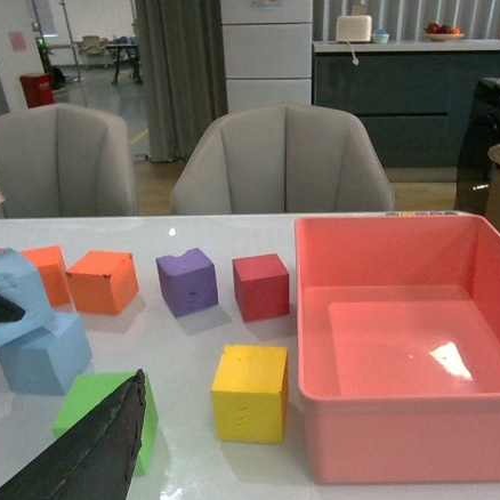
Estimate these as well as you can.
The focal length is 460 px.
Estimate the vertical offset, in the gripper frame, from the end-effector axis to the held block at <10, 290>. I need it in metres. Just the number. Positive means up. -0.139
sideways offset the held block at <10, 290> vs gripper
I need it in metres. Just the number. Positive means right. -0.247
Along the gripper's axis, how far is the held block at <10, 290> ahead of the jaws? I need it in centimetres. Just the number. 26.6
